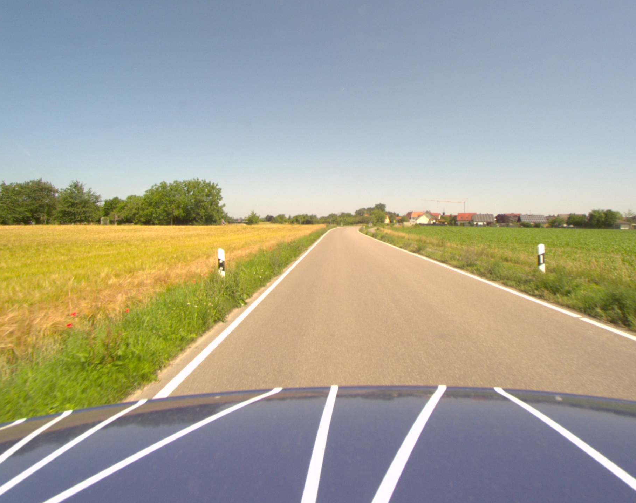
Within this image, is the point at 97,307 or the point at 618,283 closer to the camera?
the point at 97,307

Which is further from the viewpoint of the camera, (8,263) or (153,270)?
(8,263)

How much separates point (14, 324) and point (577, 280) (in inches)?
596

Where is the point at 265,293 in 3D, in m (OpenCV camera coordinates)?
(-1.23, 1.01, 8.01)

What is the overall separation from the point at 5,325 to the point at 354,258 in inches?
450

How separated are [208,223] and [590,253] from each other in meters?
64.0

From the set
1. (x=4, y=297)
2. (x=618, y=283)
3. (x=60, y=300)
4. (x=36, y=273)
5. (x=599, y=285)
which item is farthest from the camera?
(x=36, y=273)

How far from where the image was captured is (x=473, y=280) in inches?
341

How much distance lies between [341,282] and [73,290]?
6439 millimetres

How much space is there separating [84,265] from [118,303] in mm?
9399

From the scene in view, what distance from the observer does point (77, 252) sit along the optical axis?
60.7 ft

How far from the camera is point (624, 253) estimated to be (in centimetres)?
2320

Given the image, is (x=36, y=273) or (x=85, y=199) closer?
(x=36, y=273)

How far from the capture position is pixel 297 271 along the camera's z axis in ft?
37.7

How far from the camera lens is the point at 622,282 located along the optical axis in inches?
374

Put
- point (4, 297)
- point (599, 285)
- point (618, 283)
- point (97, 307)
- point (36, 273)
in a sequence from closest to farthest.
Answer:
point (97, 307) < point (4, 297) < point (618, 283) < point (599, 285) < point (36, 273)

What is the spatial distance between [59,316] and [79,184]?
69.6 meters

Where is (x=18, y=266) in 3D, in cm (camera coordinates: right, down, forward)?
(-1123, 50, 1279)

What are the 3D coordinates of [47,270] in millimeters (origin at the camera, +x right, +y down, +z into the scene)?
(-9371, 622, 11801)

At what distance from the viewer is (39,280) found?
32.6ft

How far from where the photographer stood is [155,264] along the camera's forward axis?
40.8 feet

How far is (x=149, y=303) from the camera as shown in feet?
18.1

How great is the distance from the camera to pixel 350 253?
1714cm
